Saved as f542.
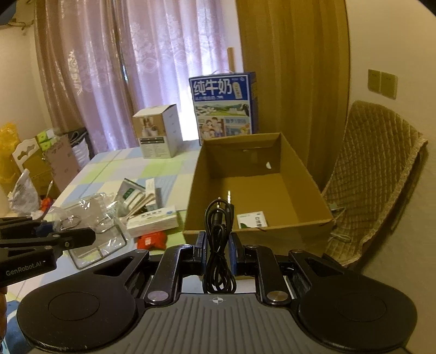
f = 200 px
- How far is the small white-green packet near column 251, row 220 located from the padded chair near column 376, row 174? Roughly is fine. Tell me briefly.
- Around 53cm.
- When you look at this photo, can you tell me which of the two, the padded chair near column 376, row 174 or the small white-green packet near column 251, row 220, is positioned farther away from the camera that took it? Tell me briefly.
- Looks like the padded chair.
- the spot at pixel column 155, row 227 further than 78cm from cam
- no
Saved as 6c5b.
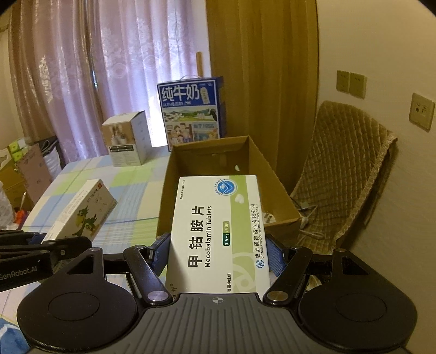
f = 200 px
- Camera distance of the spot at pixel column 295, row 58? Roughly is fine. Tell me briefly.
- About 71cm from the camera.
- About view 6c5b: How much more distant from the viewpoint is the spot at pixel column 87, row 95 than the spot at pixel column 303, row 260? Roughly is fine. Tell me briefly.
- It's 120cm farther away.
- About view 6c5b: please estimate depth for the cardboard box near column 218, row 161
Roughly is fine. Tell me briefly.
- Somewhere near 57cm.
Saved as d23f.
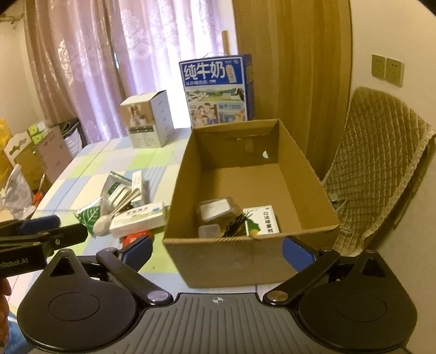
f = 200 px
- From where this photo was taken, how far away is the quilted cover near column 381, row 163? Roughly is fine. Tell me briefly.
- Its depth is about 51cm.
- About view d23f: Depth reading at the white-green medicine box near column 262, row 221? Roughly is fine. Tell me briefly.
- Roughly 35cm.
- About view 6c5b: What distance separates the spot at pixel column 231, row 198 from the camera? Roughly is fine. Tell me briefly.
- It's 15cm away.
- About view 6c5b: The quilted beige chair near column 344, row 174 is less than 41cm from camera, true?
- no
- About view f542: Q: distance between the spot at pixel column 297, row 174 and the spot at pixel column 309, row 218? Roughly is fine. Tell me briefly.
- About 10cm, straight-line.
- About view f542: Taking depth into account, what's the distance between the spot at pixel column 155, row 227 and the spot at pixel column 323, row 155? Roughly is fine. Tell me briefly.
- I'd say 87cm.
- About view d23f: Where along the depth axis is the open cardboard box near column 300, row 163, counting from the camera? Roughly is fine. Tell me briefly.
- I'd estimate 34cm.
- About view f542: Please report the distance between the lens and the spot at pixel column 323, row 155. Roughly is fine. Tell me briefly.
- 92cm.
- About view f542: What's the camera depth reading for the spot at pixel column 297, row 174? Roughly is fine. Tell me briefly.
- 41cm from the camera.
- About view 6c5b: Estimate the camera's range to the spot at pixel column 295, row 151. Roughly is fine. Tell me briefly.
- Maybe 98cm.
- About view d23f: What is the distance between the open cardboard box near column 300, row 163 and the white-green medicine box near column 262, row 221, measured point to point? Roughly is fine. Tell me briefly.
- Roughly 12cm.
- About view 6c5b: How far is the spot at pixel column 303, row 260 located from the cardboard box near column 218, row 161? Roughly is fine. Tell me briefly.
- Around 50cm.
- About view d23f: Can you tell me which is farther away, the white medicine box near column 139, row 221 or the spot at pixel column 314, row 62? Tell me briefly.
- The spot at pixel column 314, row 62 is further away.
